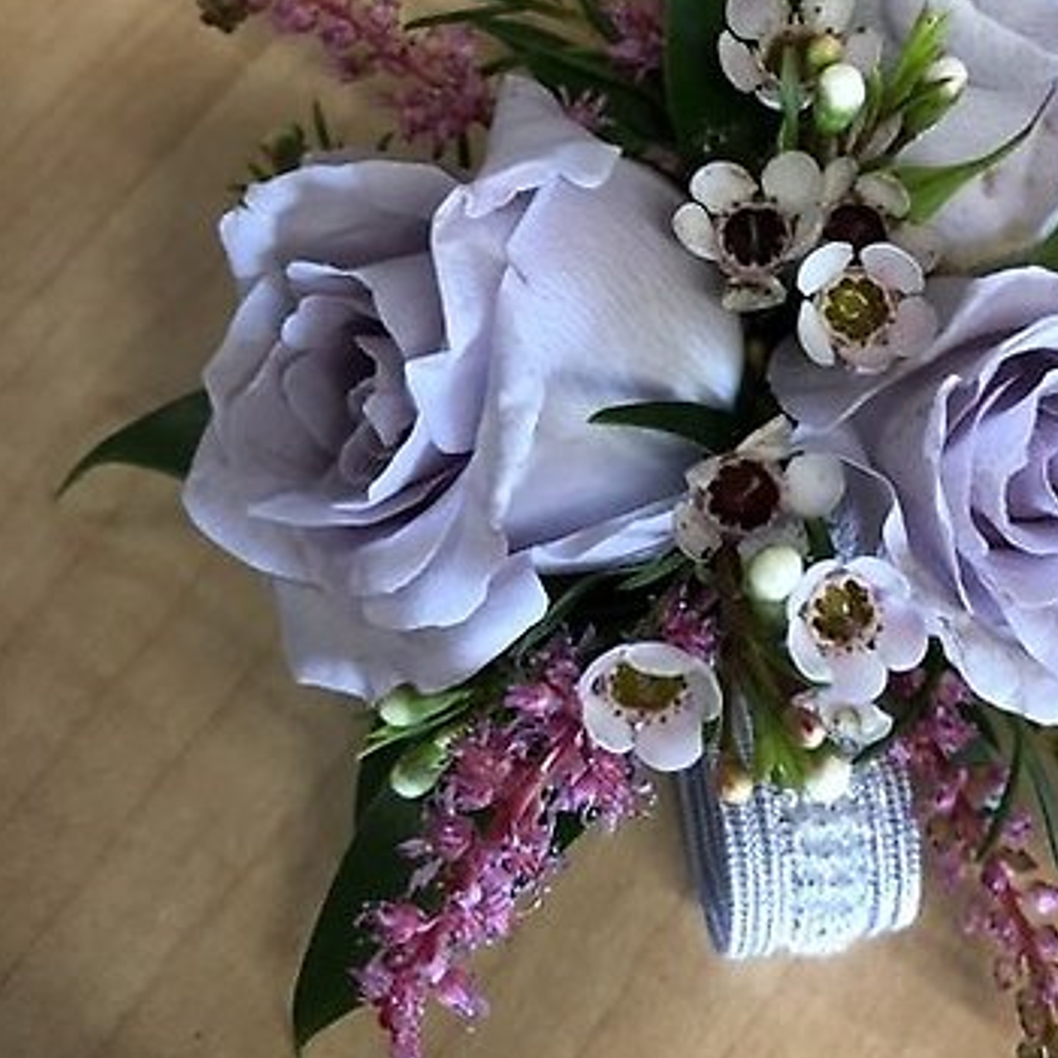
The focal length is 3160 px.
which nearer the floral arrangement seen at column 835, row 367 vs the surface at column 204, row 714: floral arrangement seen at column 835, row 367
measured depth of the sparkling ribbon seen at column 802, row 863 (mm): 307
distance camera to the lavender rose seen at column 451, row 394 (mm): 266
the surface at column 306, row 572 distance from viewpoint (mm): 277
